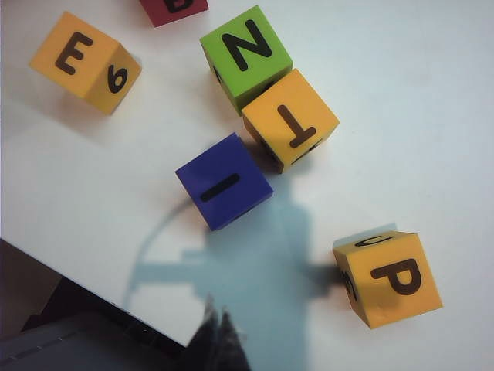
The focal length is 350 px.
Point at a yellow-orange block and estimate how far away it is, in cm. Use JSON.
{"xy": [390, 277], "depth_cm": 23.5}
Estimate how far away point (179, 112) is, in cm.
30.2
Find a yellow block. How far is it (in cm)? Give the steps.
Location: (85, 62)
Endpoints: (69, 91), (106, 34)
Size in pixels = sqrt((106 - 69)^2 + (91 - 34)^2) = 68 px
True size: about 5.0 cm
Distance = focal length * true size / size in pixels = 350 * 5.0 / 68 = 25.7 cm
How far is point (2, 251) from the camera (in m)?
1.080
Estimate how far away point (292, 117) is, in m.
0.247
